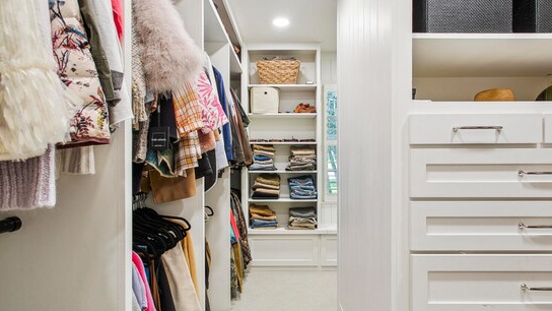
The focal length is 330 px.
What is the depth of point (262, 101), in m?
3.398
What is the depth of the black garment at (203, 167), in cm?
150.1
